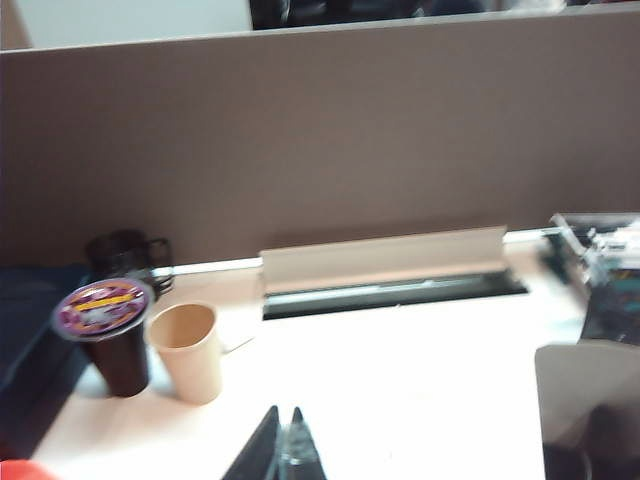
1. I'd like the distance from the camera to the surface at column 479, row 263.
Approx. 69.7 cm.
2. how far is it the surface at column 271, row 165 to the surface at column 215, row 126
Approx. 9.0 cm.
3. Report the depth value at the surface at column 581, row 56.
Approx. 59.2 cm.
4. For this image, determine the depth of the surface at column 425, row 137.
Approx. 63.2 cm.
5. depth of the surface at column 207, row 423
Approx. 47.8 cm.
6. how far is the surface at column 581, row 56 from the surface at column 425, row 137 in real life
Approx. 21.9 cm.
